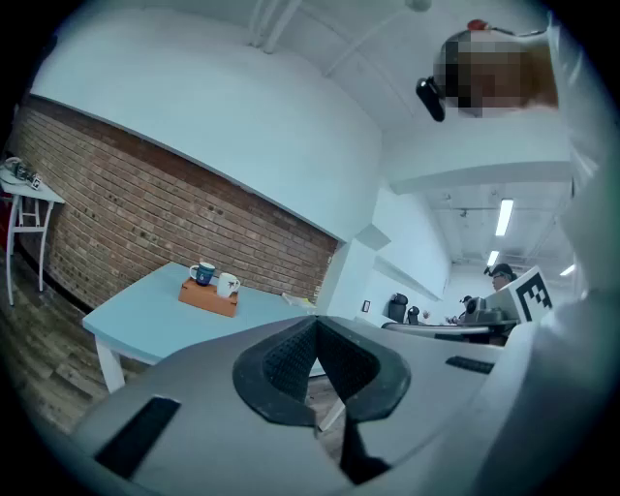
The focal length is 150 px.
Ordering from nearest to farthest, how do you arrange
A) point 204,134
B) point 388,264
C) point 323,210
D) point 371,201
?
1. point 204,134
2. point 323,210
3. point 371,201
4. point 388,264

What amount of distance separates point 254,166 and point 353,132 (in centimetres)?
116.8

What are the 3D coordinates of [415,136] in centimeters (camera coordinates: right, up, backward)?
(115.4, 125.2, -121.4)

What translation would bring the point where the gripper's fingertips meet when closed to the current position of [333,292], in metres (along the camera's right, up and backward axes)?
(0.175, -0.346, -1.132)

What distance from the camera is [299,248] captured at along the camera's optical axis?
1245mm

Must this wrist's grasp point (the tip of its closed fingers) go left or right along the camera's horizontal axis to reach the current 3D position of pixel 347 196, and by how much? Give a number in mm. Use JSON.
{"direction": "right", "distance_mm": 311}

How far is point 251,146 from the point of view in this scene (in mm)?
838

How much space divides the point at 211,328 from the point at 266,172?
0.943 metres

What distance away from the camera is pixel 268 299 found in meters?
0.972

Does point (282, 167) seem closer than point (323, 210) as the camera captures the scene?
Yes

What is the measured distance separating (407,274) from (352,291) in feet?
4.374

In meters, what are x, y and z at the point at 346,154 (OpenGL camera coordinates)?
(0.326, 0.901, -1.272)

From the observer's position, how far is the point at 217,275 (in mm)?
916

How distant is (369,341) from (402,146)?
6.529 ft

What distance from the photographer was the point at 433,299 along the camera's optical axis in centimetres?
365.4

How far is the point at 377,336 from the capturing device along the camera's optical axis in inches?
2.83

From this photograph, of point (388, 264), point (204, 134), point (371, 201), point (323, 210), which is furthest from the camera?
point (388, 264)

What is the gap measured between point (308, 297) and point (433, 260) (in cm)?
320.9

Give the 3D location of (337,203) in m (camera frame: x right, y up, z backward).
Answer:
(0.217, 0.375, -1.245)

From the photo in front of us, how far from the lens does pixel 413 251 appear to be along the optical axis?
2.129 meters

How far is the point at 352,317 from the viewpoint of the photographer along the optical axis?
4.521 feet

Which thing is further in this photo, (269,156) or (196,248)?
(269,156)

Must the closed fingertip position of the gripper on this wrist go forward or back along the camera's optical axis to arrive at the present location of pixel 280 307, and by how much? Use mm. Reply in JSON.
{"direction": "forward", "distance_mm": 807}

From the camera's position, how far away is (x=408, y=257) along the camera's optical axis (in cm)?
203.4

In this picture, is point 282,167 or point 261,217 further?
point 261,217

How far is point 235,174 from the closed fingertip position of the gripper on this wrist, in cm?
100.2

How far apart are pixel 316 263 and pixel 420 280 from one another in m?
2.386
